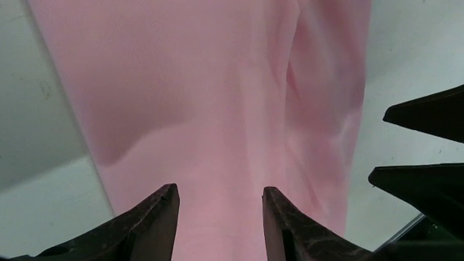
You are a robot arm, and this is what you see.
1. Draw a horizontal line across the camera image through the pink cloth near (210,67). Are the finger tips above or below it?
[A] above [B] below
B
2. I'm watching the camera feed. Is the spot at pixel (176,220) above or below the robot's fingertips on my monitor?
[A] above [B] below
B
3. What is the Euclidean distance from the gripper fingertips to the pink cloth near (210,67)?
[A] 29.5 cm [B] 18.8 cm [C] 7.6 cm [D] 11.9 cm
C
